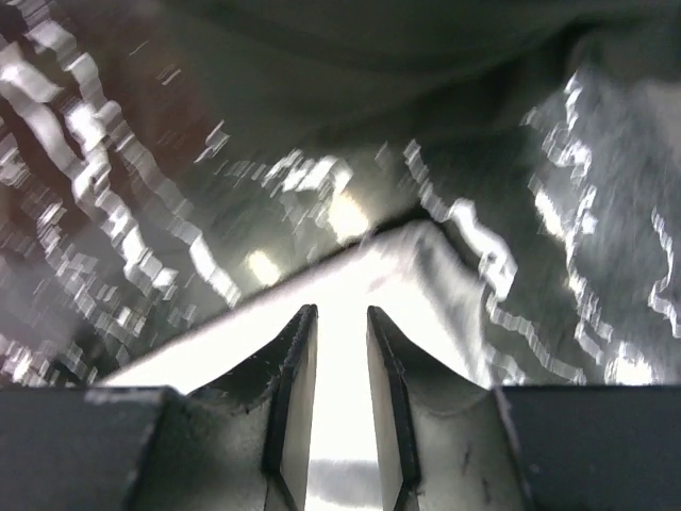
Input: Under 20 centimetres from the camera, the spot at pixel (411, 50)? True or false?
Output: true
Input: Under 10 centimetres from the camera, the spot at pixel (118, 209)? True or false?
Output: false
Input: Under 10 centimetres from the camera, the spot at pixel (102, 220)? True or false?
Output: false
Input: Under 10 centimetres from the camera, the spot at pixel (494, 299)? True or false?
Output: false
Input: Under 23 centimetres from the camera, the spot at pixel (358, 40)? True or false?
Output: true
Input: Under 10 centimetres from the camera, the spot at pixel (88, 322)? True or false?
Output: false
